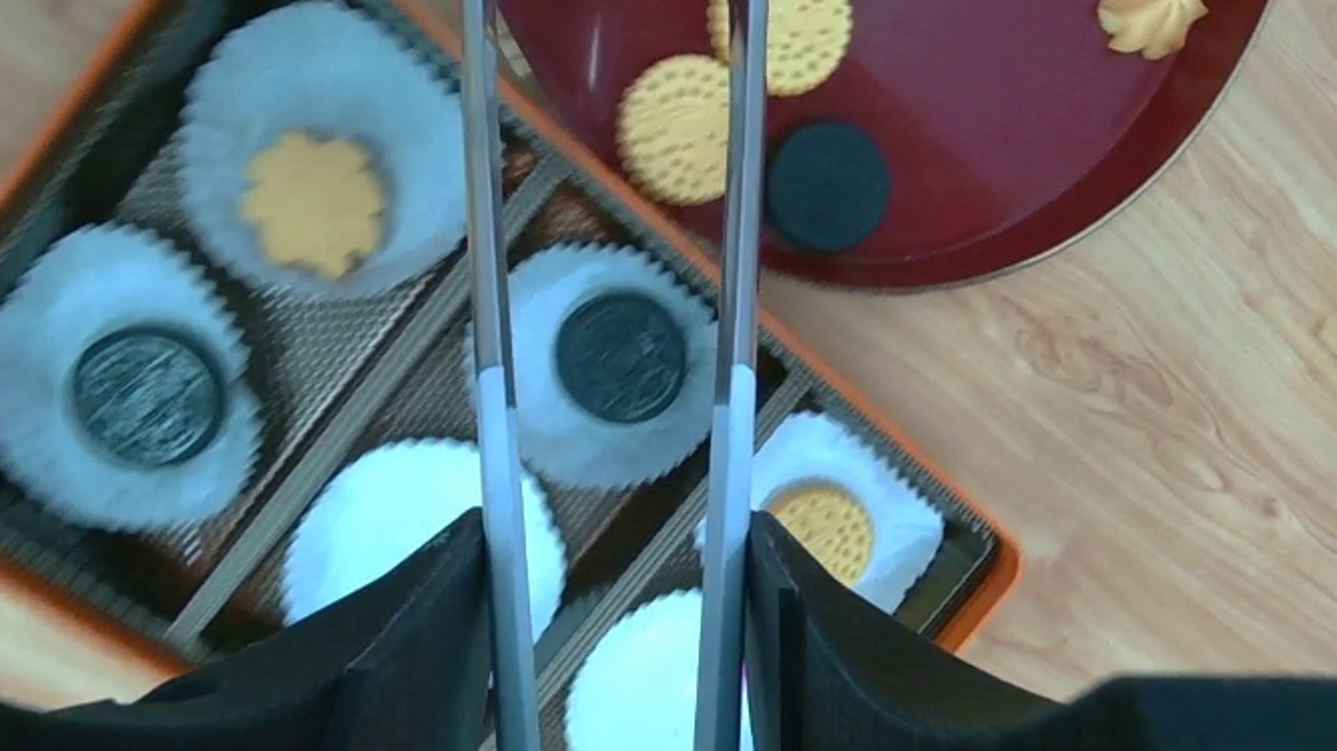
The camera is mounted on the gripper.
Operator: After a horizontal mirror of the image, is the tan cookie located at column 671, row 119 found to the right or left of the golden cookie located at column 316, row 191? Answer in JSON.
Robot: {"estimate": "left"}
Operator: If the tan cookie located at column 671, row 119 were nudged slightly leftward in the image, would it get farther sideways from the golden cookie located at column 316, row 191? Answer in JSON.
Robot: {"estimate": "no"}
Operator: If the items were listed from top to bottom as they appear in the image, would the golden cookie located at column 316, row 191 come before the black cookie located at column 617, row 340? Answer in JSON.
Robot: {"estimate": "yes"}
